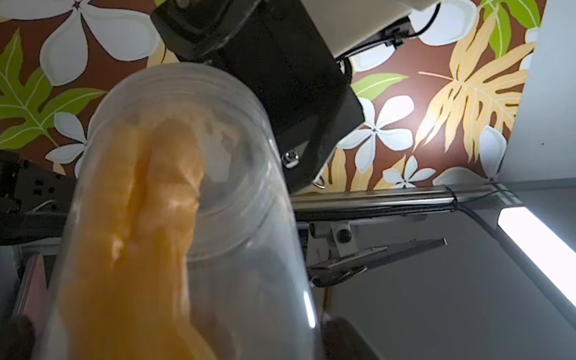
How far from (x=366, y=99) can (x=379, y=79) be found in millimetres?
38

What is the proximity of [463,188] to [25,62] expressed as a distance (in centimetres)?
80.6

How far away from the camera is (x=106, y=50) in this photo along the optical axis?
0.674 meters

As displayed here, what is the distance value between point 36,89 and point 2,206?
336 mm

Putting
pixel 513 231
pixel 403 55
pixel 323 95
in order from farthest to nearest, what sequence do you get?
pixel 513 231 > pixel 403 55 > pixel 323 95

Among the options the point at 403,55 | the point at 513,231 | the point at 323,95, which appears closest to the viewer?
the point at 323,95

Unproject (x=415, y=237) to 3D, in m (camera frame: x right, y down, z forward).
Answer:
(0.221, 0.087, 0.967)

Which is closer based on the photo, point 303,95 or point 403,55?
point 303,95

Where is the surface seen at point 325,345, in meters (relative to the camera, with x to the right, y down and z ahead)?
(0.005, 0.025, 0.088)

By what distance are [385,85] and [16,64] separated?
61.3cm

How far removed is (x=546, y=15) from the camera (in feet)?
2.765

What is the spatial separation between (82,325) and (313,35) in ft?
0.621

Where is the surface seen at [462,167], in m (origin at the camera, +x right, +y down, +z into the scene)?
(0.304, -0.033, 0.951)

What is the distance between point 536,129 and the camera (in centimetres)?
98.6

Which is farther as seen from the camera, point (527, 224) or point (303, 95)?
point (527, 224)

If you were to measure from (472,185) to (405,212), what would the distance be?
0.450 ft

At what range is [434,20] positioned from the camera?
78.2cm

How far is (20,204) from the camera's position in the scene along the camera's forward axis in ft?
1.404

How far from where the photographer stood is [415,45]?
797 millimetres

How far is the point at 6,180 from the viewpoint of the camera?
43.4 cm

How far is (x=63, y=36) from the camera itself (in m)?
0.646

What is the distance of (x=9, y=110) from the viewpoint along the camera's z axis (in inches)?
27.06
